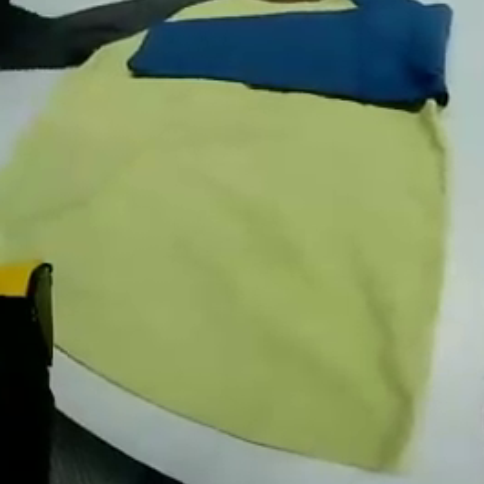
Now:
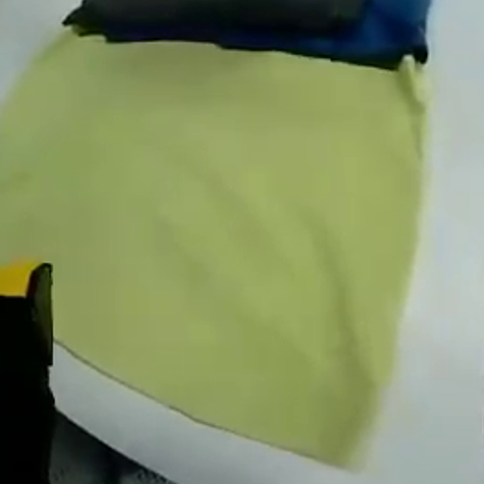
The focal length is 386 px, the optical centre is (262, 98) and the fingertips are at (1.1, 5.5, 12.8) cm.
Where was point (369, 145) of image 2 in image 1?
[397, 182]
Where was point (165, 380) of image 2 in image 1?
[201, 402]
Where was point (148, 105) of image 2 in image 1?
[180, 143]
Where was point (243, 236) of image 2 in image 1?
[280, 267]
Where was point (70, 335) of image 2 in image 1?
[100, 359]
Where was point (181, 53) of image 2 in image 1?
[208, 91]
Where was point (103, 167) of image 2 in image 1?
[136, 202]
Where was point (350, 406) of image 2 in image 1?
[387, 417]
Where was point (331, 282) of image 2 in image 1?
[362, 305]
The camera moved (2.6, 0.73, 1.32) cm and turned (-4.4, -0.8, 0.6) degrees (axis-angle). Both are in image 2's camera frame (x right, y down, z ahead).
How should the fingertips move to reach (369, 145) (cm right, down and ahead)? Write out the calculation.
In image 1: (397, 182)
Lens distortion: too large to triangulate
Depth by eye ≈ 21.9 cm
Right of the camera ≈ 6.3 cm
Down from the camera ≈ 2.7 cm
From the fingertips = (right, down, depth) − fingertips = (6.3, 2.7, 21.9) − (1.1, 5.5, 12.8) = (5.2, -2.8, 9.1) cm
Between the fingers? no
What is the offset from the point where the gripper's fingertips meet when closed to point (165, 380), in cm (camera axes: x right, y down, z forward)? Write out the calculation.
In image 1: (201, 402)
Lens distortion: too large to triangulate
Depth by eye ≈ 14.5 cm
Right of the camera ≈ -4.7 cm
Down from the camera ≈ 13.6 cm
From the fingertips = (right, down, depth) − fingertips = (-4.7, 13.6, 14.5) − (1.1, 5.5, 12.8) = (-5.8, 8.1, 1.7) cm
Between the fingers? no
